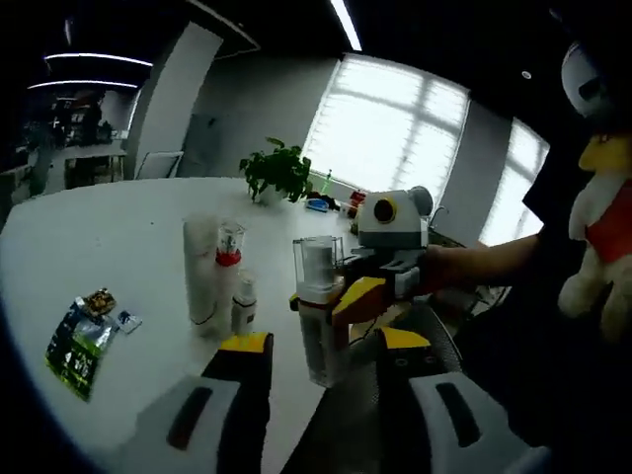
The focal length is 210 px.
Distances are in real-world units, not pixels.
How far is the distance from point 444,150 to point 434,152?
0.14 metres

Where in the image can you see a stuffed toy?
(602, 217)

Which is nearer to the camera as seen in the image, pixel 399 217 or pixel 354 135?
pixel 399 217

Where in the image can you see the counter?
[89, 237]

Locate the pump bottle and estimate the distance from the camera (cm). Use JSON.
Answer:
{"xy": [318, 311], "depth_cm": 12.7}

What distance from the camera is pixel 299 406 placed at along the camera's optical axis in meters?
0.21

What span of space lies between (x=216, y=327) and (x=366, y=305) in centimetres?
27.7

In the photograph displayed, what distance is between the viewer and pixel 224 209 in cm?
79.6

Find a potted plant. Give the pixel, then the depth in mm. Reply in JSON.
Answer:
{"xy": [276, 170], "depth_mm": 935}

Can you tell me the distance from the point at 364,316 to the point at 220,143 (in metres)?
3.44

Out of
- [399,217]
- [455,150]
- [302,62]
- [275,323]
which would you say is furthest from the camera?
[302,62]

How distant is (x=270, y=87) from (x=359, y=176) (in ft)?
6.16

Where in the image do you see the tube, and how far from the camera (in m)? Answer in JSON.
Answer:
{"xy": [200, 267], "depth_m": 0.223}

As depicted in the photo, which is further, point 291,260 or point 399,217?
point 291,260

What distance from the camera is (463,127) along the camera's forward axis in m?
1.79

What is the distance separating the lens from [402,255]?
20.1 centimetres

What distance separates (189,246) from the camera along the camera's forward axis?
7.82 inches

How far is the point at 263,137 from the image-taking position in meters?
2.59

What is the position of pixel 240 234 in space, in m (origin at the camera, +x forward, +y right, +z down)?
(0.278, -0.112, -0.002)

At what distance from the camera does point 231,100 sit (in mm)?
2589

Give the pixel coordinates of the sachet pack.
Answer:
[81,336]

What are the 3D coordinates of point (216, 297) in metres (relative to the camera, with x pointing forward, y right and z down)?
(0.274, -0.154, 0.091)

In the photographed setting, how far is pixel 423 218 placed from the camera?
0.729ft
